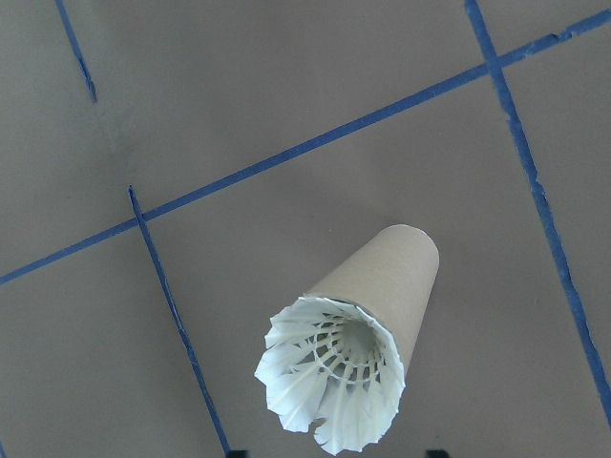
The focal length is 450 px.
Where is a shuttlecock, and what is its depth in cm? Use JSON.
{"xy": [331, 367], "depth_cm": 24.7}
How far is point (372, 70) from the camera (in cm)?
40.8
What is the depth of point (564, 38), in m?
0.35
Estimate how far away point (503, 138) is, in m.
0.38
